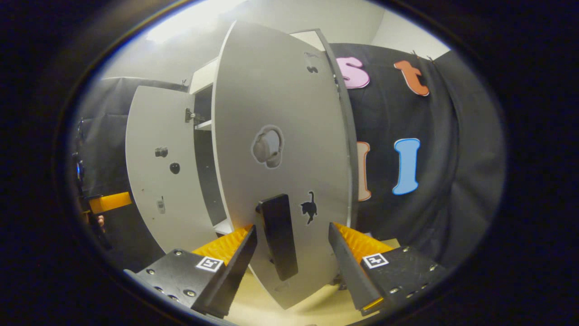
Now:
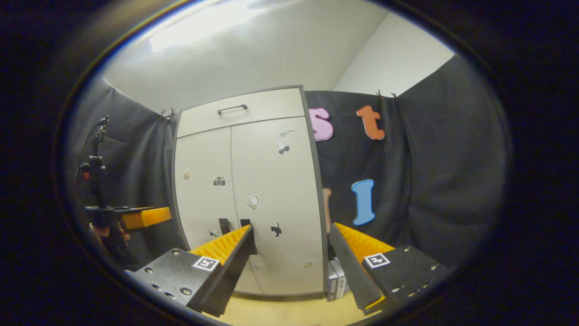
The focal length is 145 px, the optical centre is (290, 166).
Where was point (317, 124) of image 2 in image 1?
[349, 71]
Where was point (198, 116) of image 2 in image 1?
[207, 72]
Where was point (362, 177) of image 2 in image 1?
[407, 135]
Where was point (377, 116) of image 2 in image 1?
[418, 72]
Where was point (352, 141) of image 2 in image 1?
[392, 93]
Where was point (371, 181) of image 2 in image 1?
[416, 140]
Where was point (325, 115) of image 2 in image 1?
[358, 63]
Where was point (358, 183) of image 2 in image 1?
[401, 141]
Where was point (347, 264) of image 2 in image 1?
on the gripper
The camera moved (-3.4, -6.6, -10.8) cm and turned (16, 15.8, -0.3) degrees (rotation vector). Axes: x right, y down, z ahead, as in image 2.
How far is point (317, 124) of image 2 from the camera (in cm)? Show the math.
Match in image 1: (349, 71)
Lens distortion: too large to triangulate
Depth ≈ 79.4 cm
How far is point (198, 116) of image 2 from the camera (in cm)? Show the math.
Match in image 1: (207, 72)
Lens distortion: too large to triangulate
Depth ≈ 47.3 cm
